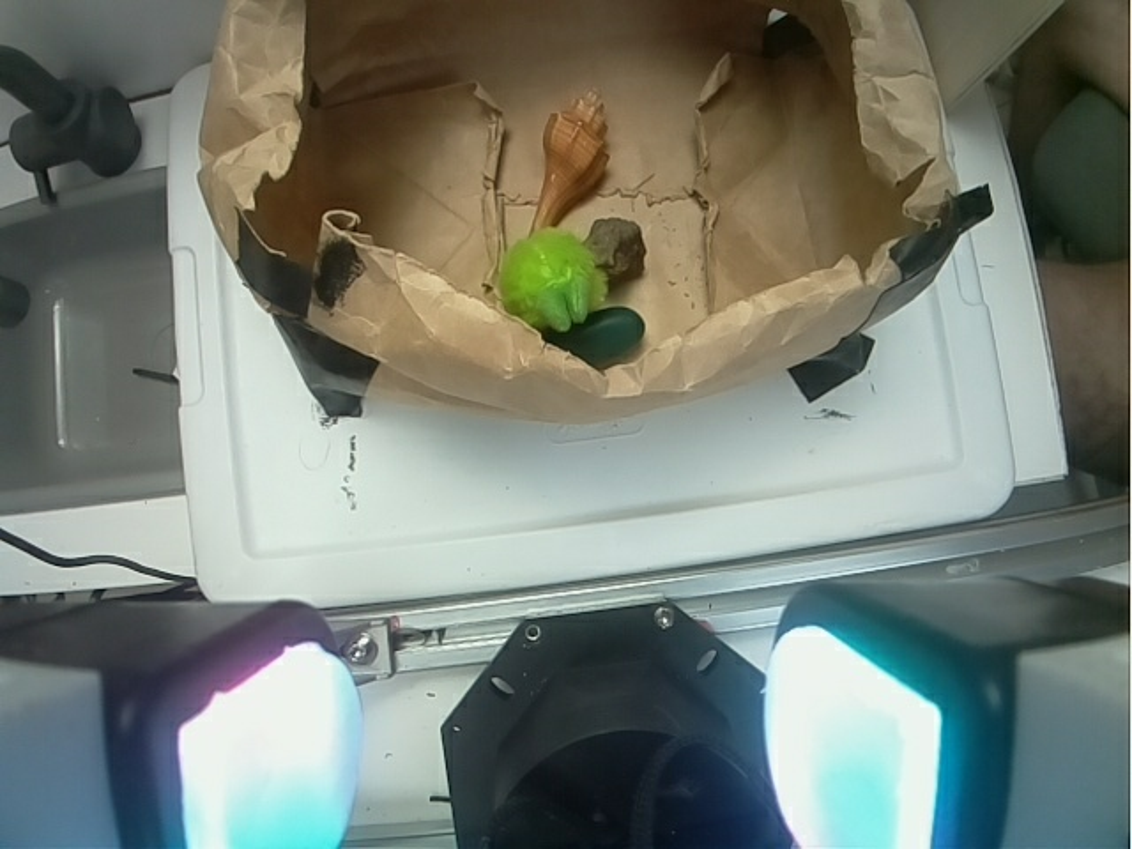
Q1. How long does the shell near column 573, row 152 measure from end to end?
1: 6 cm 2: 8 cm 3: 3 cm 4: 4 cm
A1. 1

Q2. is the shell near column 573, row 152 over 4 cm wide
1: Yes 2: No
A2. 2

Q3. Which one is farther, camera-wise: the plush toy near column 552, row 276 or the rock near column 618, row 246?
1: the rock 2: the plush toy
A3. 1

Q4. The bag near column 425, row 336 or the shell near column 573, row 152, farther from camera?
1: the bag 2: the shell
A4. 2

